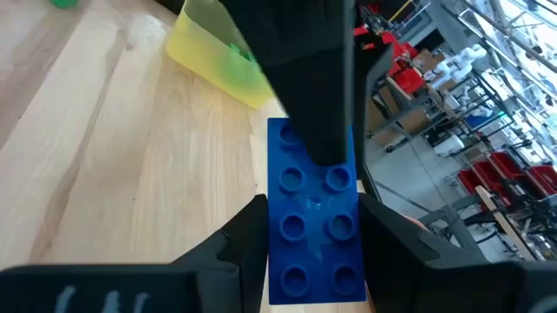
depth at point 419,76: 2.78m.
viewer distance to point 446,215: 2.36m.
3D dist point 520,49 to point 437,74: 2.65m.
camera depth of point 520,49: 4.40m.
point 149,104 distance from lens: 0.31m.
